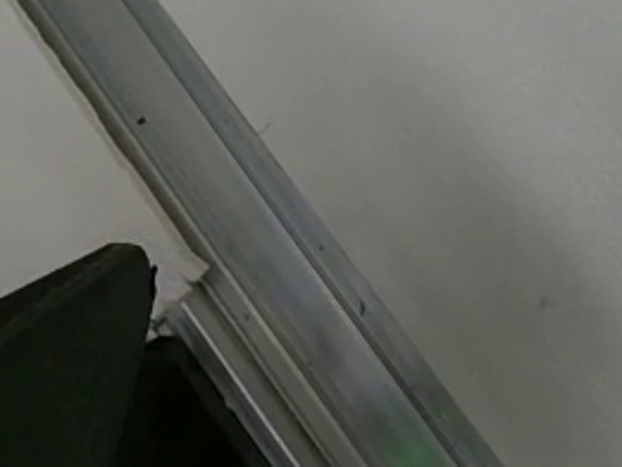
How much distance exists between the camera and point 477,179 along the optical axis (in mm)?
303

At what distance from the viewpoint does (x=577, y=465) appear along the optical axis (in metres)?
0.305

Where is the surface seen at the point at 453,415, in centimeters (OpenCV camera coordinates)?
(5.0, 6.3, 32.6)

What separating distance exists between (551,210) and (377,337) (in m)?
0.080

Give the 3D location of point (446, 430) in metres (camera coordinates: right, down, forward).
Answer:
(0.048, 0.069, 0.330)

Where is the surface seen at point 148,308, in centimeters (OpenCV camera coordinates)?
(-2.6, 1.2, 16.1)

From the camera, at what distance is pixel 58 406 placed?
4.86 inches

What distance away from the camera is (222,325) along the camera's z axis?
360mm

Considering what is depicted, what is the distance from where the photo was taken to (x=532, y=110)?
0.957 ft

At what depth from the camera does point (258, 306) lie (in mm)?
356

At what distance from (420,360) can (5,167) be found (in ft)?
0.573

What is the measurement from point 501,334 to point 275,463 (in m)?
0.102

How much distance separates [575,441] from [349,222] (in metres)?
0.105

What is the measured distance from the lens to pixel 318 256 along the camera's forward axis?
1.115ft

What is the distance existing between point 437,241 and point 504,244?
0.075 feet

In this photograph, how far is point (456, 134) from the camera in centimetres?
30.4

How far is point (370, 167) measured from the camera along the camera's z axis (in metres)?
0.319

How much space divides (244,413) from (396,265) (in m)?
0.085
